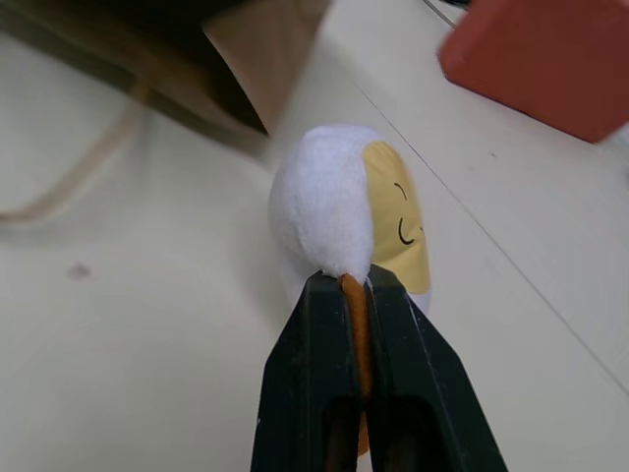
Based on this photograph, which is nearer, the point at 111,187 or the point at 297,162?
the point at 297,162

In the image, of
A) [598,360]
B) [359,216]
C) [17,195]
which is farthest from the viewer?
[598,360]

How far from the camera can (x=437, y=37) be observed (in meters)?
0.41

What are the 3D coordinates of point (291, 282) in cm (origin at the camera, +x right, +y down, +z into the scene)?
(-0.5, 1.3, 11.0)

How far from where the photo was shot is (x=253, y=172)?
7.58 inches

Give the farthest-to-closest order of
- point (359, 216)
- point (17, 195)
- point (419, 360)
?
point (17, 195)
point (359, 216)
point (419, 360)

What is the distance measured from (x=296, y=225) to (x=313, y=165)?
1.8cm

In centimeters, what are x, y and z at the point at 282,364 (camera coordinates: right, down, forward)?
(-0.5, 2.2, 6.6)

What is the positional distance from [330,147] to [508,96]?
36.5 cm

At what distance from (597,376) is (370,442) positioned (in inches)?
8.89

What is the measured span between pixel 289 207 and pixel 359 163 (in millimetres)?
23

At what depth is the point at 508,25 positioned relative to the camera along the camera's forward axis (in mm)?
331

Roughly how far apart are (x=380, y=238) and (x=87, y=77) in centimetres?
16.5

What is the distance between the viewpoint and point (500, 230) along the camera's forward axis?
261 mm

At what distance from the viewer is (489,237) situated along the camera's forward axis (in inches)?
9.92

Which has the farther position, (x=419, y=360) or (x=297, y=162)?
(x=297, y=162)

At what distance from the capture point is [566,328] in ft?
0.77

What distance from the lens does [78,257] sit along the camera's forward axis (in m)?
0.14

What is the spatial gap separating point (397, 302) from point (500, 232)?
0.21 meters

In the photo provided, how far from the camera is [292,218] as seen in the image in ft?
0.33

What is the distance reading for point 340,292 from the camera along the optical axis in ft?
0.26

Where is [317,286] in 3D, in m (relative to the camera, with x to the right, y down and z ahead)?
(0.002, 0.011, 0.083)

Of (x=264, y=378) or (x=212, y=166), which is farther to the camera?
(x=212, y=166)
